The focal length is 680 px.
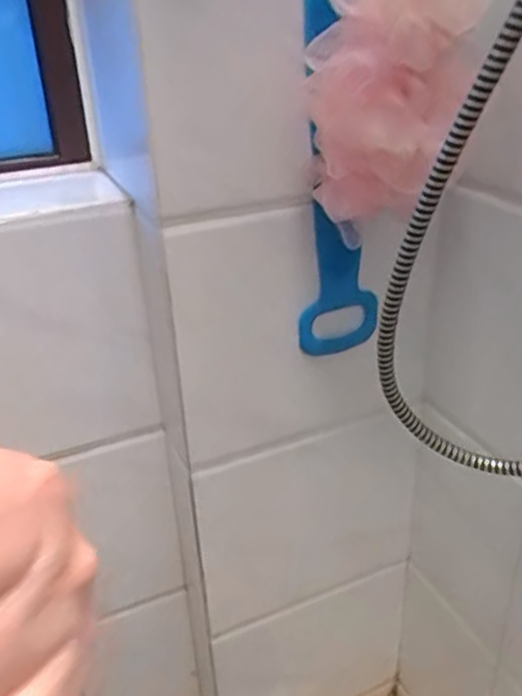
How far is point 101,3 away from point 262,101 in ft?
0.733

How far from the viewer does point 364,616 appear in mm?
1074

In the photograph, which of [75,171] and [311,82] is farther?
[75,171]

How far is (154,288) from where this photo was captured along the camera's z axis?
73.4 cm

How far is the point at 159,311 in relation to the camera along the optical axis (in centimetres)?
72.8

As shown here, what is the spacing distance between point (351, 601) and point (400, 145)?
755 millimetres

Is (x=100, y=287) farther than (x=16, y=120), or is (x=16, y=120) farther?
(x=16, y=120)

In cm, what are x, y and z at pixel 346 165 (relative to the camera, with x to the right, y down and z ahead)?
(7.6, -16.1, 60.6)

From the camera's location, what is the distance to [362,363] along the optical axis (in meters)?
0.881

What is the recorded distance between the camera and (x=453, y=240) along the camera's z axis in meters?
0.806

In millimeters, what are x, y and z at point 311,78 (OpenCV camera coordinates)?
(44, -230, 588)

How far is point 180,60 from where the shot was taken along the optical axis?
581 millimetres

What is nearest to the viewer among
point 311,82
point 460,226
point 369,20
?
point 369,20

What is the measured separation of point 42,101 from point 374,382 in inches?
21.14

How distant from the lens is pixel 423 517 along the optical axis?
1.003m

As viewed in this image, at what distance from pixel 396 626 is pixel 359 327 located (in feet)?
1.879

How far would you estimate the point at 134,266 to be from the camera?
73.9cm

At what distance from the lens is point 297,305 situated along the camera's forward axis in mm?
769

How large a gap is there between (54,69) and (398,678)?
3.666ft

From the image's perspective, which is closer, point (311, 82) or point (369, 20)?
point (369, 20)

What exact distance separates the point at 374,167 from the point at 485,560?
577mm

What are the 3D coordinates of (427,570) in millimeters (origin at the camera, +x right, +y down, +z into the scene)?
(254, 338, 1021)

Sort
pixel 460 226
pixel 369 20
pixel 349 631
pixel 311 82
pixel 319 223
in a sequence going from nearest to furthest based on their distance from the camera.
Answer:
pixel 369 20, pixel 311 82, pixel 319 223, pixel 460 226, pixel 349 631
